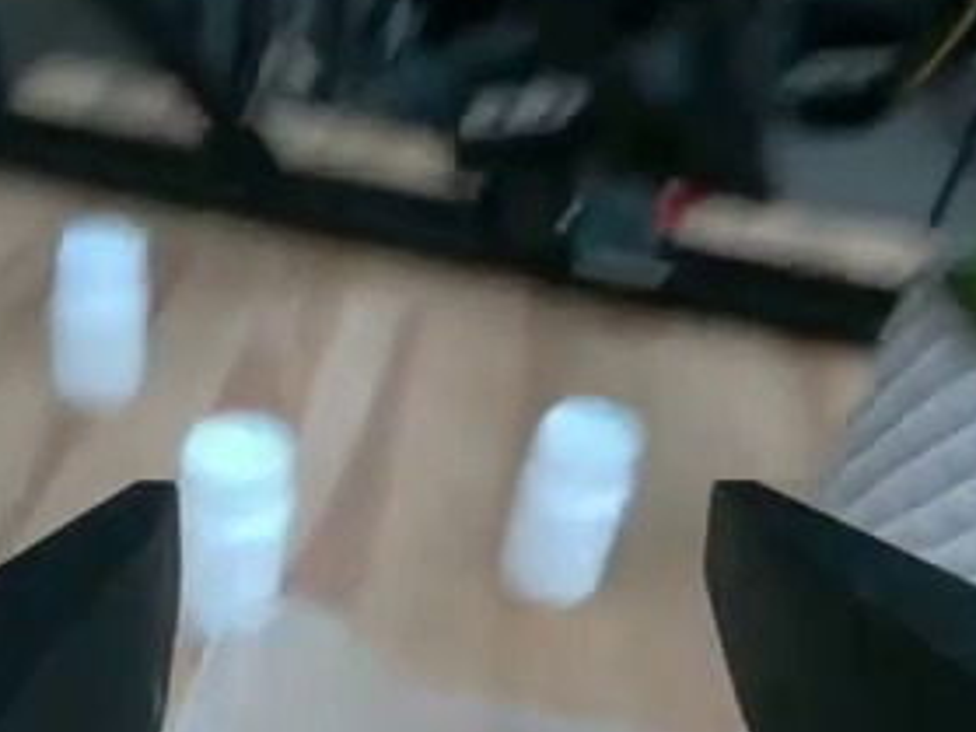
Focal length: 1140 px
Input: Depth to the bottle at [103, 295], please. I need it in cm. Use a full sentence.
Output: The camera is separated from the bottle at [103, 295] by 47.8 cm.
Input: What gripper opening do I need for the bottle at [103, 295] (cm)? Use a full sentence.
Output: The physical width of the bottle at [103, 295] comes out to 4.1 cm.
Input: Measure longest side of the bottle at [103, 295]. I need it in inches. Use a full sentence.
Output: The length of the bottle at [103, 295] is about 3.3 in.
